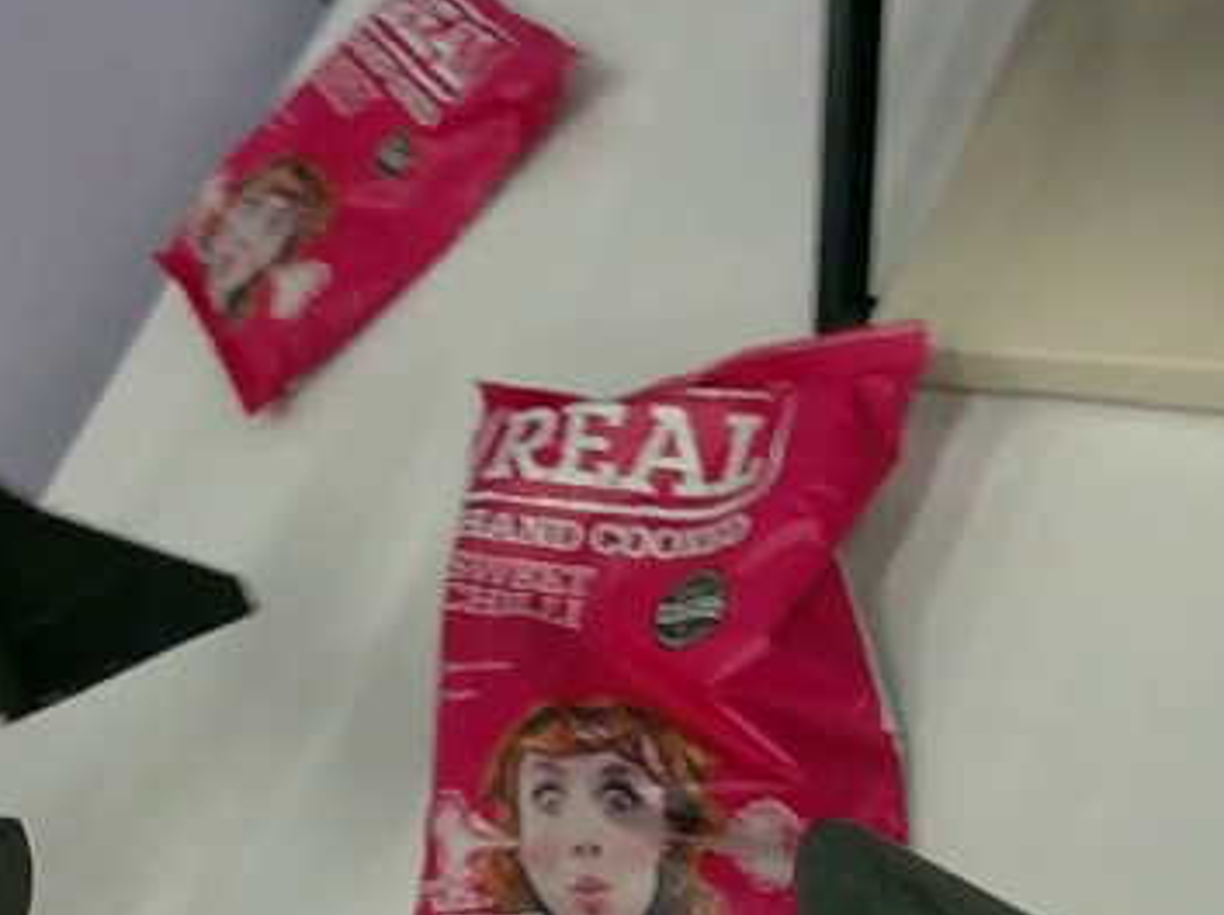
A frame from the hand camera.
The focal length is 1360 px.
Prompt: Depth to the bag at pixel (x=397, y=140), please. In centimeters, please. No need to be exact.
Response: 76cm

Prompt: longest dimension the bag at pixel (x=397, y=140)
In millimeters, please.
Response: 243mm

